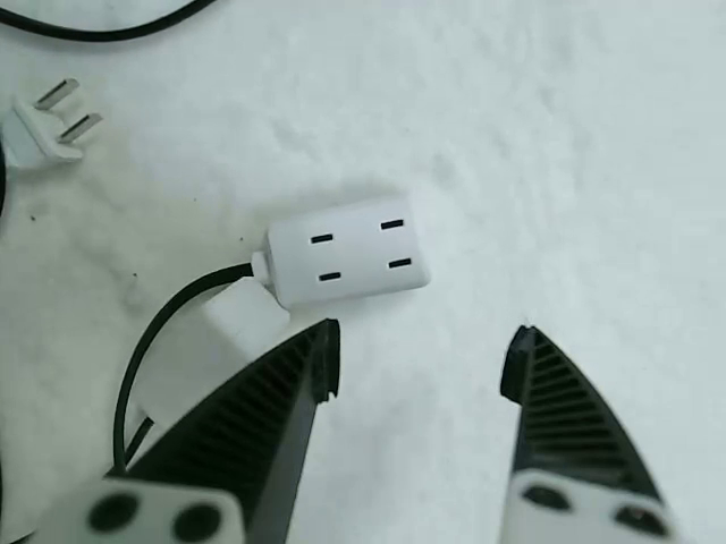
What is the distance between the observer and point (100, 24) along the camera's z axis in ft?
0.549

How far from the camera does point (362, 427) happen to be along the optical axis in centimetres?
18.4

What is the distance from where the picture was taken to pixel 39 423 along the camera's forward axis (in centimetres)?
18.6

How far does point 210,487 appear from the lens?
3.11 inches

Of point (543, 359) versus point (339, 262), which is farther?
point (339, 262)

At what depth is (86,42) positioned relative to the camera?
6.63 inches

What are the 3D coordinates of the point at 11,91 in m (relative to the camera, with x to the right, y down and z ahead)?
(-0.121, -0.061, 0.171)

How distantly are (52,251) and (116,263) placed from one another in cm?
2.2

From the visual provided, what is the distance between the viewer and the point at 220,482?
3.19 inches

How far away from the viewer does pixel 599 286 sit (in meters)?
0.175

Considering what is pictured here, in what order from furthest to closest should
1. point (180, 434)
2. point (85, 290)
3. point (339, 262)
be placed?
point (85, 290) → point (339, 262) → point (180, 434)

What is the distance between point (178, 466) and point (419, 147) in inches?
4.83

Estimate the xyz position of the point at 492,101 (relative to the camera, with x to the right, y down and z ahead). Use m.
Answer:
(0.039, -0.056, 0.168)

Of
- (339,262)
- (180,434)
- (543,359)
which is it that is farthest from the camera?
(339,262)

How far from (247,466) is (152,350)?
11.1 centimetres

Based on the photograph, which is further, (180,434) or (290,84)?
(290,84)

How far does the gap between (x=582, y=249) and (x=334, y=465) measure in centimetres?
11.6

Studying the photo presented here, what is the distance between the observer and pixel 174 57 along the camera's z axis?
0.552 ft

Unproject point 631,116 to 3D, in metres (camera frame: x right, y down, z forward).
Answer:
(0.084, -0.051, 0.167)

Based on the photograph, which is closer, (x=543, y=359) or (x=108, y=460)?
(x=543, y=359)

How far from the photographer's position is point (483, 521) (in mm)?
187

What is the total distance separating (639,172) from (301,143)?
11.2cm
